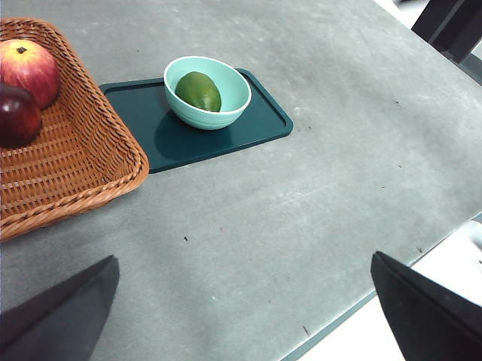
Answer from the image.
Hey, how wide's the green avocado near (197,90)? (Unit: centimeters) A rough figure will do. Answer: 6
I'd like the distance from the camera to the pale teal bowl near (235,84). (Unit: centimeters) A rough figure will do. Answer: 50
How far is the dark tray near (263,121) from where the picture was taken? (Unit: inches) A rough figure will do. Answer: 21
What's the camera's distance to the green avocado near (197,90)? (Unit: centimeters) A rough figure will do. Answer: 46
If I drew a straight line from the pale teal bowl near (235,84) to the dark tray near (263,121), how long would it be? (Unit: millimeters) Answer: 76
